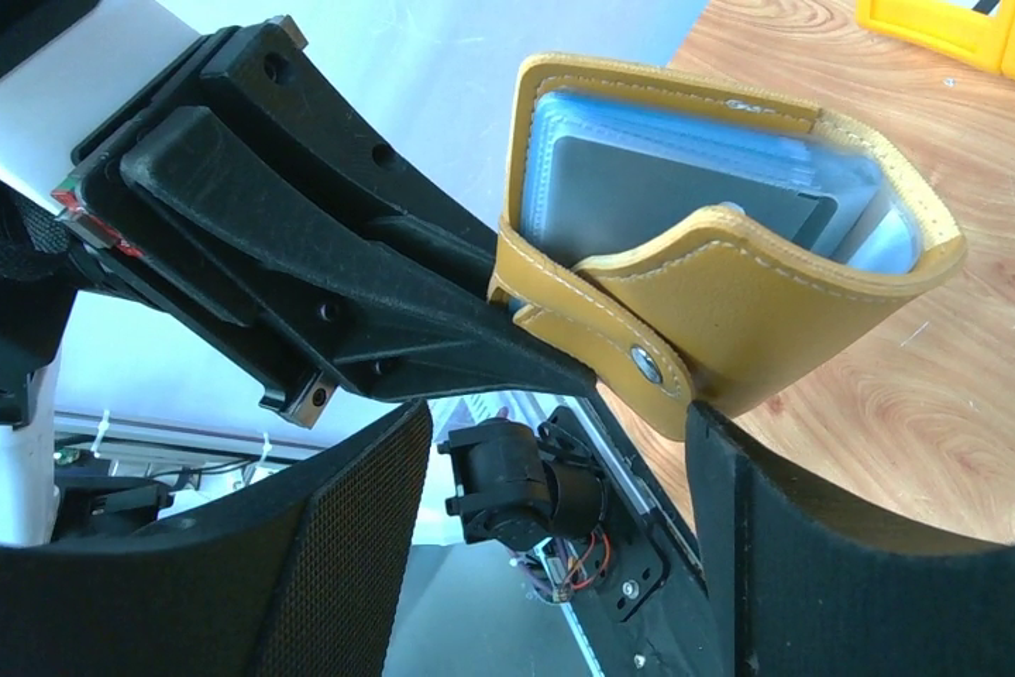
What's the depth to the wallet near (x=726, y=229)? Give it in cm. approximately 9.5 cm
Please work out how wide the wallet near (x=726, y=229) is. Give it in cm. approximately 8.1 cm
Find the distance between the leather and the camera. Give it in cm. approximately 10.9 cm
